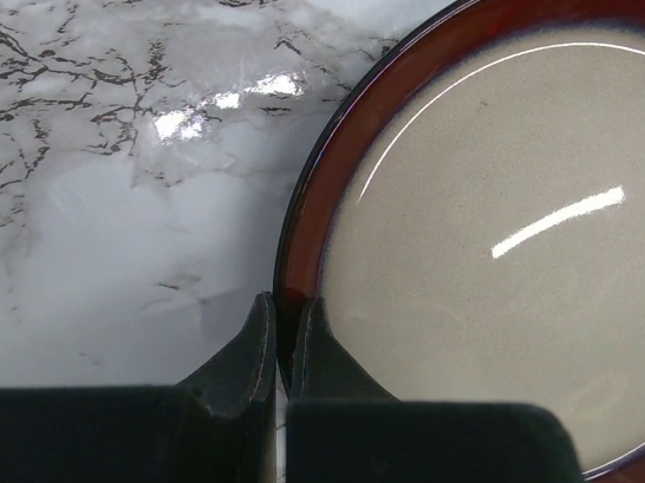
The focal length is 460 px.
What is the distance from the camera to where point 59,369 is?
15.8 centimetres

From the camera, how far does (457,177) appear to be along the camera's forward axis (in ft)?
0.503

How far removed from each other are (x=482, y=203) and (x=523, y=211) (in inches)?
0.61

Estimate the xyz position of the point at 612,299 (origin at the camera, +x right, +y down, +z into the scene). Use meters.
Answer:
(0.107, 0.021, 0.171)

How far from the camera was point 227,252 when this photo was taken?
15.7 centimetres

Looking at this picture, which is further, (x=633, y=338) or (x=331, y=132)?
(x=633, y=338)

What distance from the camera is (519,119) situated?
15.1cm

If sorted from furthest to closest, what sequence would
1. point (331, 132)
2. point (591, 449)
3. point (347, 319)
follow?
point (591, 449)
point (347, 319)
point (331, 132)

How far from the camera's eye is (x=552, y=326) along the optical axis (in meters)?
0.170

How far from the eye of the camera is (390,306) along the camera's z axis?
0.527 feet

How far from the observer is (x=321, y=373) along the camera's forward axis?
8.4 centimetres

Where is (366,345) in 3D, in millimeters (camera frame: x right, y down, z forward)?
(16, 37, 163)

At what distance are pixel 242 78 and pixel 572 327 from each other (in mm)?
146

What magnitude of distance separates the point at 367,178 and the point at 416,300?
0.150ft

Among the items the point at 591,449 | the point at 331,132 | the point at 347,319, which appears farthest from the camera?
the point at 591,449

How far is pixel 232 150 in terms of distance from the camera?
0.149 m

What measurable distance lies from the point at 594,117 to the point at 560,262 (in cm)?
5.0

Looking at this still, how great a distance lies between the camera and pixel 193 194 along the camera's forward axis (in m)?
0.151

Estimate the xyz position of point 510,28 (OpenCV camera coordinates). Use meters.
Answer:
(0.057, -0.064, 0.140)

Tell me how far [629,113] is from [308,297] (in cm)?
12.3

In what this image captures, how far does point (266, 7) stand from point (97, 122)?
0.206 feet

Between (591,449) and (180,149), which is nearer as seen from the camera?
(180,149)

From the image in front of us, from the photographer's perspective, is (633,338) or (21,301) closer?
(21,301)
